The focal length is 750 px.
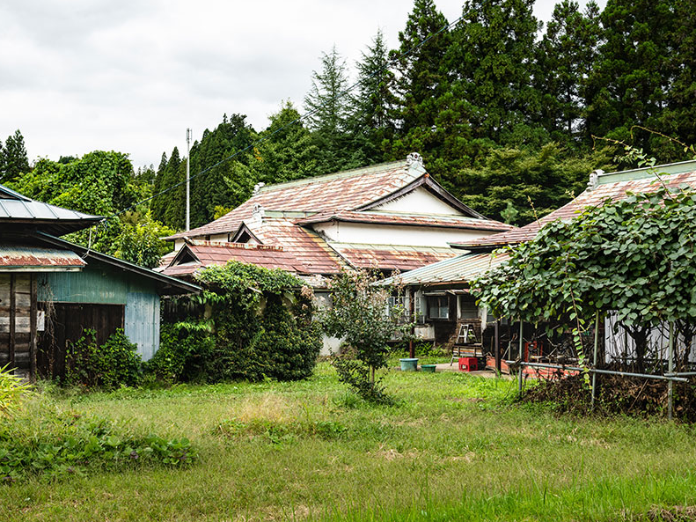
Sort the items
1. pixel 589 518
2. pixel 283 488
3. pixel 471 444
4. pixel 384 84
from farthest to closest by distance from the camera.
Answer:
pixel 384 84
pixel 471 444
pixel 283 488
pixel 589 518

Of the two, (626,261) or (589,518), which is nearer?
(589,518)

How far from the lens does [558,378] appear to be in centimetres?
1292

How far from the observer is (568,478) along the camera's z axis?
7.34 metres

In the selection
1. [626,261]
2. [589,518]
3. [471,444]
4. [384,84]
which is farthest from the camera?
[384,84]

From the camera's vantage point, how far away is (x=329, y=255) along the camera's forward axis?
28.2m

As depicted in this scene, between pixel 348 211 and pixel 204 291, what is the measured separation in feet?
42.7

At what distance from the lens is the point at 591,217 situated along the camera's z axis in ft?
39.2

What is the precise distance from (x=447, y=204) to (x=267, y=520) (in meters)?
28.2

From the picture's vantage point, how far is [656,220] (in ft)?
36.6

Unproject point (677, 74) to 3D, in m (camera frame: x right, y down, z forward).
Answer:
(18.13, -10.28, 41.30)

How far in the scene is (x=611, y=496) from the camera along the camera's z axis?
6.50m

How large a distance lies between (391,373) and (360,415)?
8446 millimetres

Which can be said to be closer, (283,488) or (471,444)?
(283,488)

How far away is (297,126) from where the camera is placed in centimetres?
5160

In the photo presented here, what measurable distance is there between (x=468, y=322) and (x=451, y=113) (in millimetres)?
21930

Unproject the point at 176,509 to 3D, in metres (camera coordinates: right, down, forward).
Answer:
(-1.55, 2.24, 6.74)

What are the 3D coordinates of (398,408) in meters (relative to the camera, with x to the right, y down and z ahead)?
(0.88, 2.57, 13.09)

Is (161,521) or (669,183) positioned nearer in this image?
(161,521)

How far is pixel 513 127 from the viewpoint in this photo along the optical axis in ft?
147

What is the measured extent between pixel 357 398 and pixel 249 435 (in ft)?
12.1

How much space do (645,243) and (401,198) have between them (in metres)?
21.5

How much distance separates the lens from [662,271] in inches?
430
